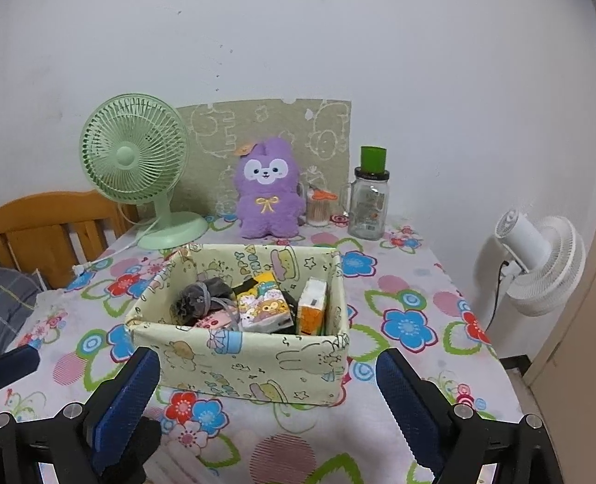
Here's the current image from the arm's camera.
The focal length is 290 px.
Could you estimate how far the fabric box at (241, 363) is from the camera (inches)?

approx. 8.4 in

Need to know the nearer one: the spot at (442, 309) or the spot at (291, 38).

the spot at (442, 309)

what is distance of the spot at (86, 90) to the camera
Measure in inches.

approx. 20.9 in

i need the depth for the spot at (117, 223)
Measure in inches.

approx. 26.3 in

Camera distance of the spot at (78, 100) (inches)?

approx. 21.2 in

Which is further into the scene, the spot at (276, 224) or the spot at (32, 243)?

the spot at (32, 243)

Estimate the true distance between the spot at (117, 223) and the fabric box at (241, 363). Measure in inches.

approx. 25.8 in

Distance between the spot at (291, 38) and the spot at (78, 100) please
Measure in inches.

approx. 22.9 in

